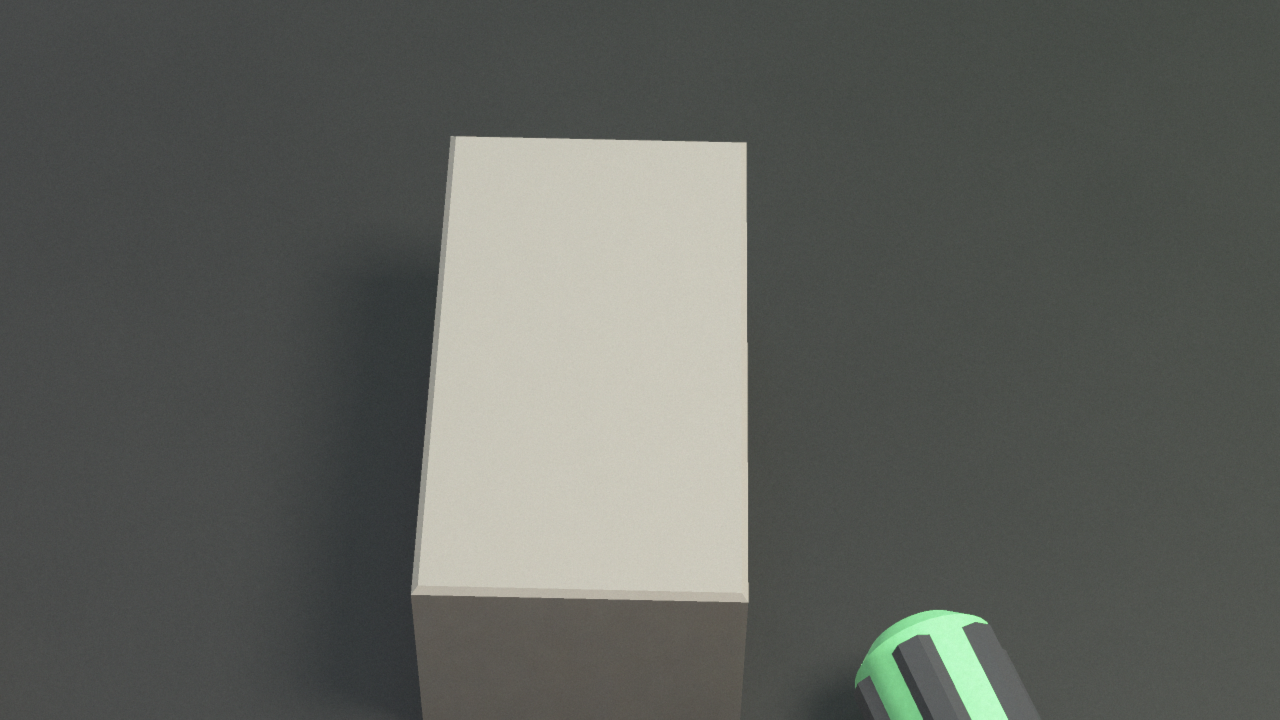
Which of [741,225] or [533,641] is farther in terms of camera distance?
[741,225]

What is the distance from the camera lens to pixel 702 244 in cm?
36.6

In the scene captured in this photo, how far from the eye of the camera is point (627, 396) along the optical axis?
0.350 m

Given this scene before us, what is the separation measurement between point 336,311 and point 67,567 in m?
0.055

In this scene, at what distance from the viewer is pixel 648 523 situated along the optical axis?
1.110 ft

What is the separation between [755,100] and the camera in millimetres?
425

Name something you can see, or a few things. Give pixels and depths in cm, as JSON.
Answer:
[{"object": "box", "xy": [586, 435], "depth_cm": 34.6}]

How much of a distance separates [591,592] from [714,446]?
0.026 m

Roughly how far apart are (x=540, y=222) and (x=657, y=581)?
0.059 meters

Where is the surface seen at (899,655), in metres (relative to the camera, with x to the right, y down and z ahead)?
(0.032, 0.036, 0.341)

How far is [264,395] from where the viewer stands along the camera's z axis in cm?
38.8

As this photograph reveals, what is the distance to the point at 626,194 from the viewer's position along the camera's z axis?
372 mm

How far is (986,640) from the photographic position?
1.121 ft

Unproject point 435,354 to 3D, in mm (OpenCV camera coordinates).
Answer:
(-26, -1, 355)

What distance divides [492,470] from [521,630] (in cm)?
2.0

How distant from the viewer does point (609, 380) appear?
35.2cm

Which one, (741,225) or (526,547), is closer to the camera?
(526,547)

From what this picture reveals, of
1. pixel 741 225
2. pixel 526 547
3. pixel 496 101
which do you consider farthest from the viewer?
pixel 496 101
